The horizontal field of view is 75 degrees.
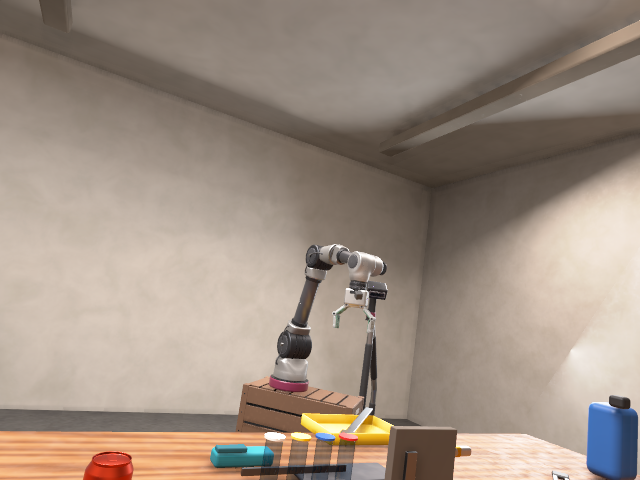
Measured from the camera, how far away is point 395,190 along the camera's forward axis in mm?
5809

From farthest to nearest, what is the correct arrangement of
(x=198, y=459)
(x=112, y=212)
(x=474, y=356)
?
(x=474, y=356), (x=112, y=212), (x=198, y=459)

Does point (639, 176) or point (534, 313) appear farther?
point (534, 313)

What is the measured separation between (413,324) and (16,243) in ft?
15.22

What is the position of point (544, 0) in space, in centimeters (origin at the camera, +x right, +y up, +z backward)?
(135.2, 144.3, -251.0)

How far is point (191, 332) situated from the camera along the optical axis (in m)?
4.36

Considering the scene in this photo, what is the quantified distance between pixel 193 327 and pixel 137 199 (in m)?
1.44

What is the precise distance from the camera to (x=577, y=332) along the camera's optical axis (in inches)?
153.66

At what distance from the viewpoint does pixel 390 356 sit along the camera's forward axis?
18.189ft

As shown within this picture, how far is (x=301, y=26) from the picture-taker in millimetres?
3073

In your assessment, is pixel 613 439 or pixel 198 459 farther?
pixel 613 439

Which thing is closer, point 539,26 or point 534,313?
point 539,26

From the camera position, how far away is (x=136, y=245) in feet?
13.70

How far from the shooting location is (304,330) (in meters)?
1.90

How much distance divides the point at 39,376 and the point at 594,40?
16.744ft

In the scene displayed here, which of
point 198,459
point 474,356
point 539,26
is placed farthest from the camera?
point 474,356

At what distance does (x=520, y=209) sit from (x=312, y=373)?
3.07m

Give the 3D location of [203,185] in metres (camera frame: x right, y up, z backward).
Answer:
(-1.270, 0.594, -4.544)

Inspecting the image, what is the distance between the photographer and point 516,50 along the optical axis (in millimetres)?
2976

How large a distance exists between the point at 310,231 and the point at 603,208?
119.82 inches

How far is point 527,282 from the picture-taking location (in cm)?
446.3

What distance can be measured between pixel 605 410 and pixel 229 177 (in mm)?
4082

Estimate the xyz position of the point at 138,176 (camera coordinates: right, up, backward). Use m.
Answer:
(-1.846, 0.646, -4.237)
